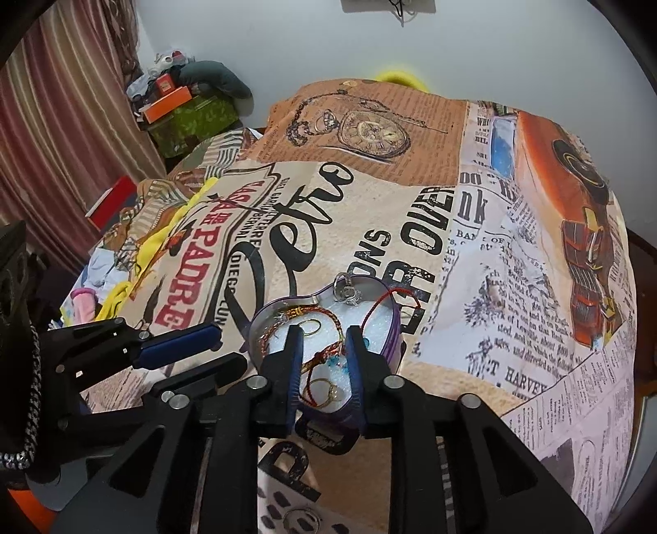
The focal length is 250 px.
farther from lens, the point at x=307, y=267 or the point at x=153, y=118 = point at x=153, y=118
farther from lens, the point at x=436, y=373 or the point at x=513, y=256 = point at x=513, y=256
farther from lens, the point at x=137, y=321 or the point at x=377, y=57 = point at x=377, y=57
the point at x=271, y=255 distance from lens (cm) = 23.2
straight-line distance the point at x=513, y=256 to the point at x=137, y=321 (cm) = 40.8
